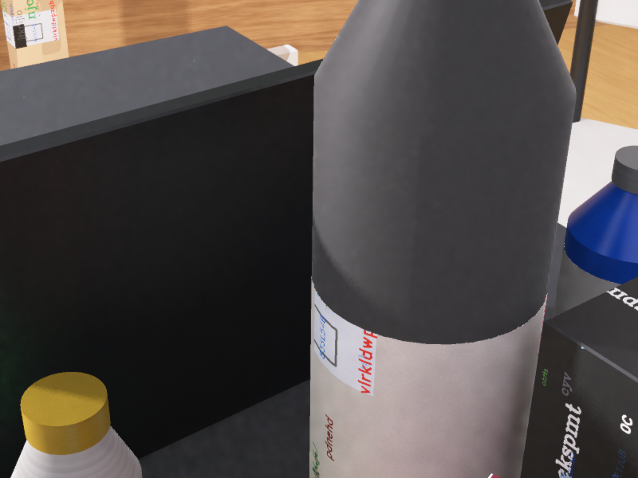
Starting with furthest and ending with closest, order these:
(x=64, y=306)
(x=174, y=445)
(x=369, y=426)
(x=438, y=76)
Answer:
(x=174, y=445) > (x=64, y=306) > (x=369, y=426) > (x=438, y=76)

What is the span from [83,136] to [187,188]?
0.061m

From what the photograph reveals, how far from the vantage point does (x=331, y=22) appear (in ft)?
10.652

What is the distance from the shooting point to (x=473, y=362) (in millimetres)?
367

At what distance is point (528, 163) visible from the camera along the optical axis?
0.333m

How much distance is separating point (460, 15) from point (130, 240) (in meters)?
0.174

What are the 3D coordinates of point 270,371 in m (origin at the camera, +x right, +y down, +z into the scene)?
(-0.025, 0.070, 0.559)

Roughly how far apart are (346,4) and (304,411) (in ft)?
9.133

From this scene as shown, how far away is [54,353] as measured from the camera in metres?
0.441

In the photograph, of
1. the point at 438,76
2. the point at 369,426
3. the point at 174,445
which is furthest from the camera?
the point at 174,445

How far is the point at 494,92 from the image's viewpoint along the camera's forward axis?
12.68 inches

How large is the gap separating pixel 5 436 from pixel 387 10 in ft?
0.836

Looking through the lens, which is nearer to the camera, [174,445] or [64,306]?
[64,306]

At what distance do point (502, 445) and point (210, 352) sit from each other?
0.552ft

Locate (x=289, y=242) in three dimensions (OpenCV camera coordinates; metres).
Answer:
(-0.014, 0.002, 0.495)

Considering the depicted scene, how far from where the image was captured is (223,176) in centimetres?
43.7

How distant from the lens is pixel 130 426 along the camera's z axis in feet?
1.673

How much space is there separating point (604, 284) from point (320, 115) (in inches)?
9.56

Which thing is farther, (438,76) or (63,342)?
(63,342)

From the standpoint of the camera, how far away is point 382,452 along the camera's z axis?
15.38 inches

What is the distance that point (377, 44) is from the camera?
32.9 centimetres

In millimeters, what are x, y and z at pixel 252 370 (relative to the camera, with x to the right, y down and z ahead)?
(-34, 68, 547)

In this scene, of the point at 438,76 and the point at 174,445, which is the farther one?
the point at 174,445
